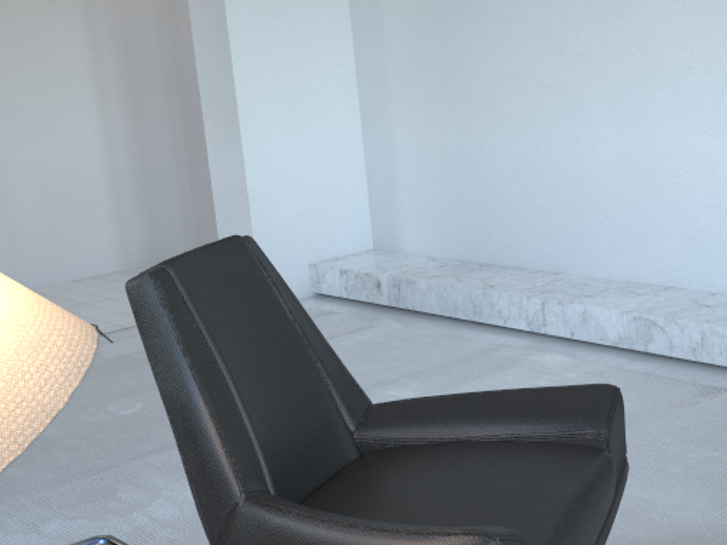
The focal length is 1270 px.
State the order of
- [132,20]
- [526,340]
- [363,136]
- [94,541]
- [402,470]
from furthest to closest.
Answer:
[132,20] > [363,136] > [526,340] > [402,470] > [94,541]

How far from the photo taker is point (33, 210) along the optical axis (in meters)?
6.75

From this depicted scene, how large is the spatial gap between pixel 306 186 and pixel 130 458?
90.9 inches

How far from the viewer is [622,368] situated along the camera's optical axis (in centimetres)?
421

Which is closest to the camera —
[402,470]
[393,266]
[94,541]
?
[94,541]

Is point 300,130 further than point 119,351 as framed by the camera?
Yes

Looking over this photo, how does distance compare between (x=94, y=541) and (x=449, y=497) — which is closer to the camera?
(x=94, y=541)

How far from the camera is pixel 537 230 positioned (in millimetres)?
5198

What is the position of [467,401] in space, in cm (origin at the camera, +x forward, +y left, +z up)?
(263, -22, -27)

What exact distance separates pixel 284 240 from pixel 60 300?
1.33 meters

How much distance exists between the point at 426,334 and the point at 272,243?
43.2 inches

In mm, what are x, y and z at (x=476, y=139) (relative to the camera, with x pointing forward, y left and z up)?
(5387, -481, 566)

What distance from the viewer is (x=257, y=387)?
7.83 feet

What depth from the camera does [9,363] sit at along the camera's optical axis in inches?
56.8

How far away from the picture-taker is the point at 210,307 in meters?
2.37

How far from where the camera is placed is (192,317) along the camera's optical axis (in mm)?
2322

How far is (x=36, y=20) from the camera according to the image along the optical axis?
6.67 meters

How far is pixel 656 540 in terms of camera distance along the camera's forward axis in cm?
283

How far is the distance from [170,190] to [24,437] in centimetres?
587

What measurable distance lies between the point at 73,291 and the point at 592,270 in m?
2.87

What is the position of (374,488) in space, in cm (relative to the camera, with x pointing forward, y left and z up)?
(237, -2, -41)

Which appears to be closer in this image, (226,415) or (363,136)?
(226,415)

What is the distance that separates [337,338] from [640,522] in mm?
2209
